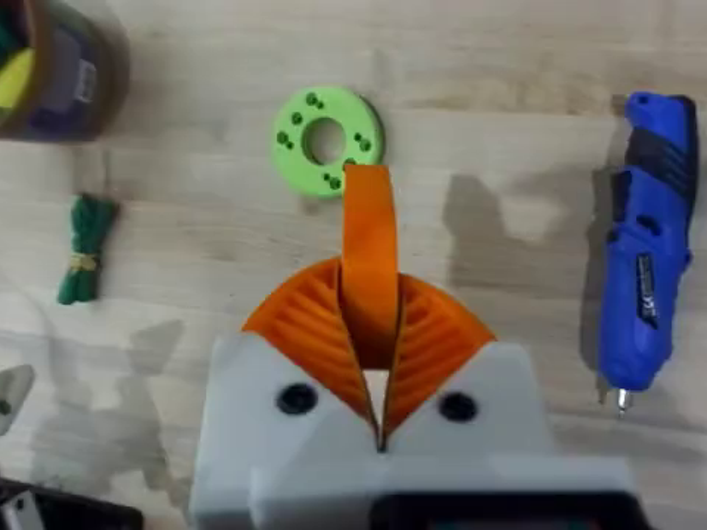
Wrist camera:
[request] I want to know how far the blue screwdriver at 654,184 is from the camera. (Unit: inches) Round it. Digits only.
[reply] 14
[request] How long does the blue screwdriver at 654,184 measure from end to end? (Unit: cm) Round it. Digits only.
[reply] 20
